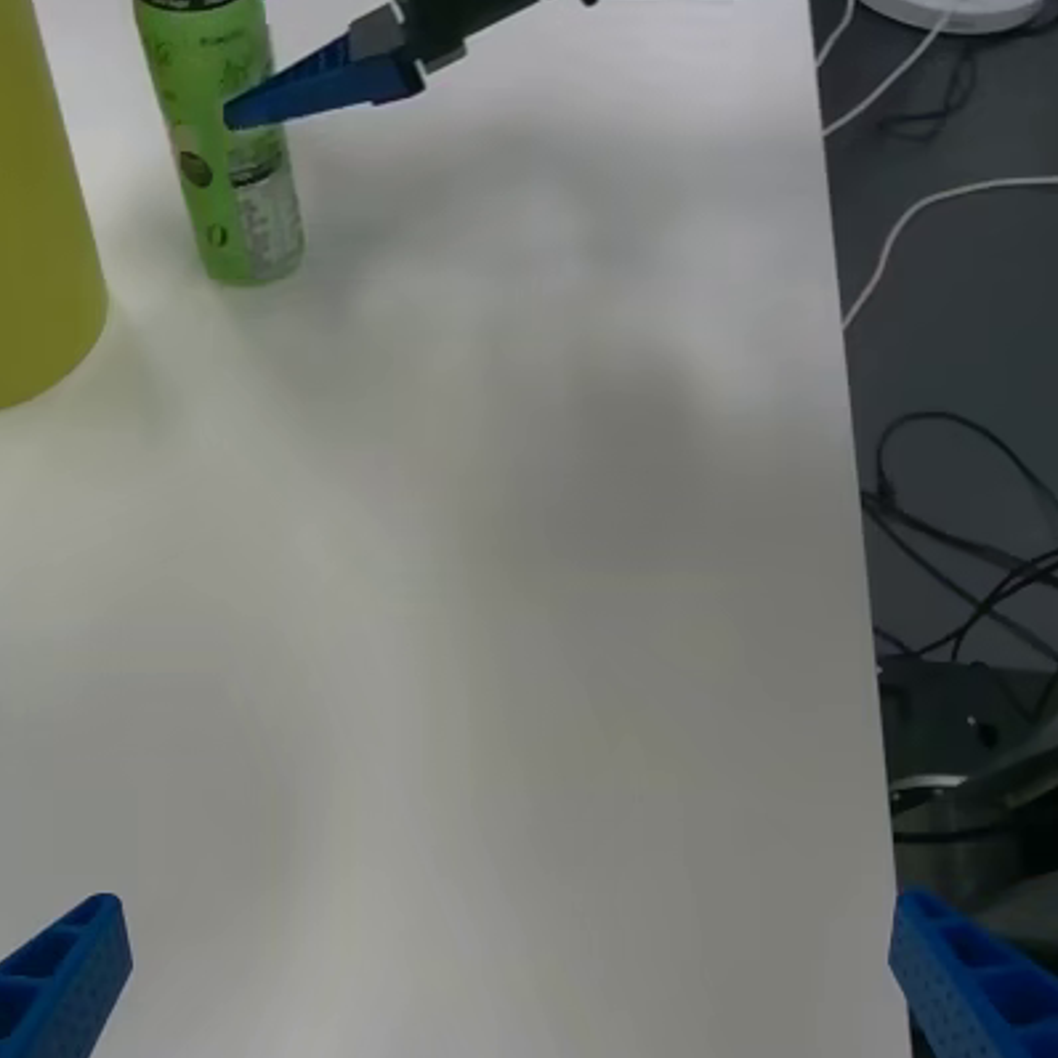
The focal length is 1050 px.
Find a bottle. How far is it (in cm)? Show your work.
Position in the image: (219, 112)
Opposite edges: (155, 90), (269, 62)
Size in the image = √((269 - 155)² + (90 - 62)²) = 117 px
Actual size ≈ 5.7 cm
Distance = focal length × actual size / size in the image = 1050 × 5.7 / 117 = 51.2 cm
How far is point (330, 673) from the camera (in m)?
0.471
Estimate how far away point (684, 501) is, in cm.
51.9
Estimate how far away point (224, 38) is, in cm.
48.3
